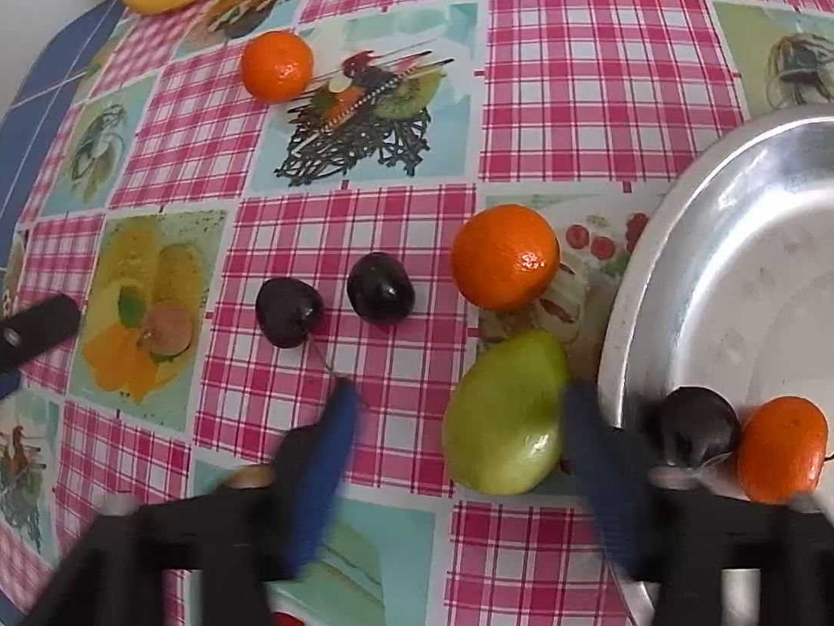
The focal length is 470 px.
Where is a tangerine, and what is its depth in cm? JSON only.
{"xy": [505, 253], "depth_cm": 14.7}
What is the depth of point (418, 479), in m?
0.157
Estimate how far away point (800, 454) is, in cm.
10.3
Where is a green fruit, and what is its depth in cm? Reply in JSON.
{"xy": [500, 419], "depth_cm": 12.8}
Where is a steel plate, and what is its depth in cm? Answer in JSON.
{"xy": [801, 257], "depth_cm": 15.1}
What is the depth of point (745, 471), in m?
0.114
